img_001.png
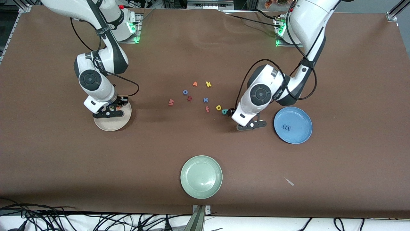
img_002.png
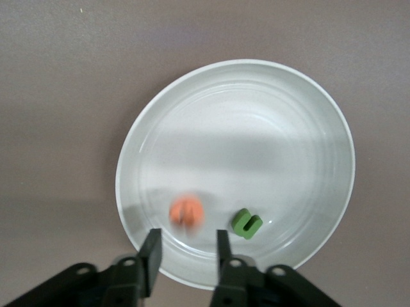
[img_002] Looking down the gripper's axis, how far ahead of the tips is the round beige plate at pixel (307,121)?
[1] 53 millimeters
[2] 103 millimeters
[1] 53 millimeters
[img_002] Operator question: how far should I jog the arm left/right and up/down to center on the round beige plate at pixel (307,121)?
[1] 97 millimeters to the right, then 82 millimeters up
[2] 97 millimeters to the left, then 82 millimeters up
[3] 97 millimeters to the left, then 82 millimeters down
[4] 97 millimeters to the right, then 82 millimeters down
[1] 97 millimeters to the right, then 82 millimeters up
